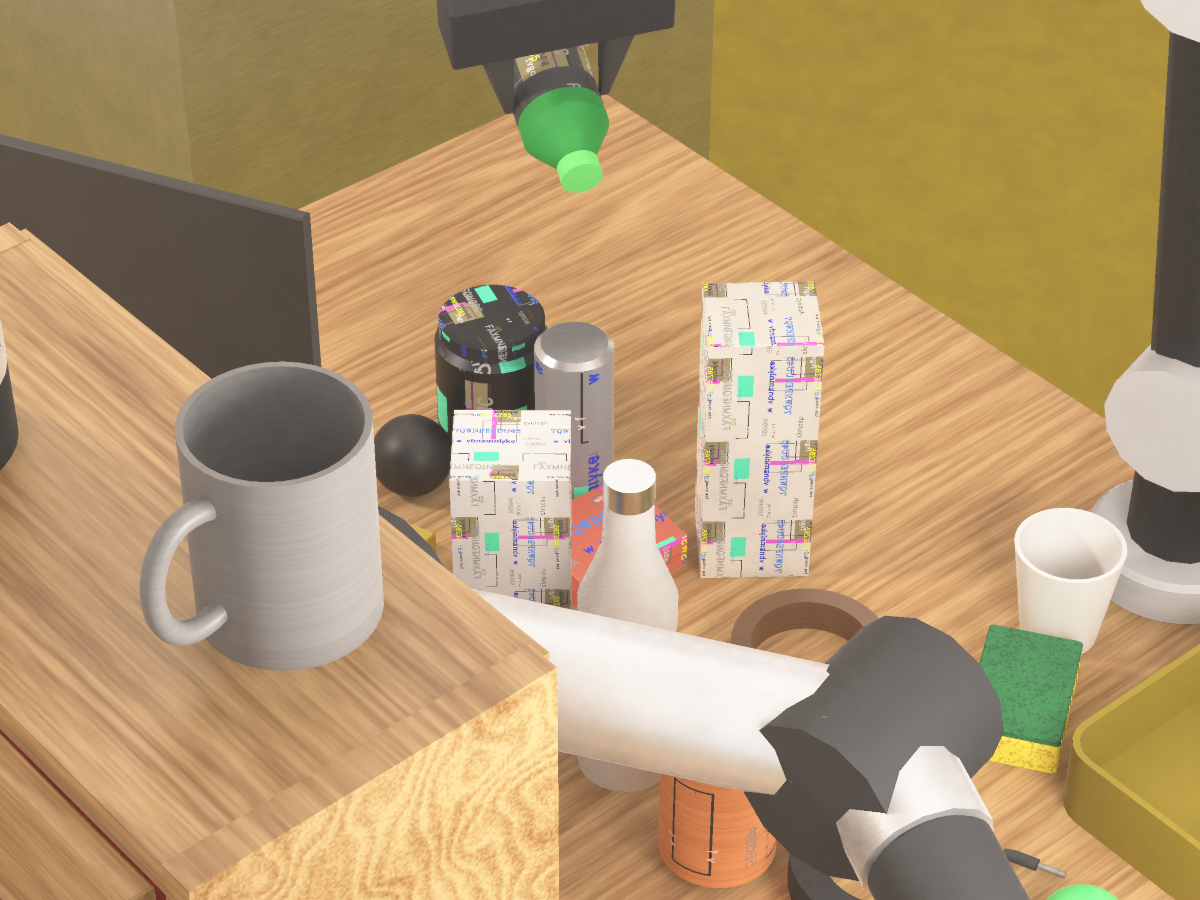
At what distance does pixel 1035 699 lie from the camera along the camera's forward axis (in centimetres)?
178.8

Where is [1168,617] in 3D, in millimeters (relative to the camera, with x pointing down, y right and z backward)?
(110, 372, -1877)

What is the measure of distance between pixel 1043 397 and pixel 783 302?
0.320 metres

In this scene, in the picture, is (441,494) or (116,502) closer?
(116,502)

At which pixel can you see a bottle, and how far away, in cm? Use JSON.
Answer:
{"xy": [561, 114], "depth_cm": 200.4}

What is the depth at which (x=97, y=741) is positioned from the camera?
1125mm

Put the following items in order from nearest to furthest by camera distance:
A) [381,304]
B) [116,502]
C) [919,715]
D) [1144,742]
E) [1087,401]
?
[116,502]
[919,715]
[1144,742]
[381,304]
[1087,401]

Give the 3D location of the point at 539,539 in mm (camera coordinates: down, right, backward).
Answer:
(53, -36, -1705)

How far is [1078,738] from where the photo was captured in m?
1.732

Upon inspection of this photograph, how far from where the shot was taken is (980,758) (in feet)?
4.812

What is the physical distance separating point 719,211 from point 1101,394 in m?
0.928

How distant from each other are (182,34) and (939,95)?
121.5 cm

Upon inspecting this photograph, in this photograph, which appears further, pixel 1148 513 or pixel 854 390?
pixel 854 390

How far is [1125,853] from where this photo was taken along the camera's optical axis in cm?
172.2

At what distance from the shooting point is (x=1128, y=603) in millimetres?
1885

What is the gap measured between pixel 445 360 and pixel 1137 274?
1.454 m

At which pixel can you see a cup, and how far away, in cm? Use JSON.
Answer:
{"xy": [1067, 572], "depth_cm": 187.9}

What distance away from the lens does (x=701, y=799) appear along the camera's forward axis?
165.5cm

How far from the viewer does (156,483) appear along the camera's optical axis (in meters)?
1.244
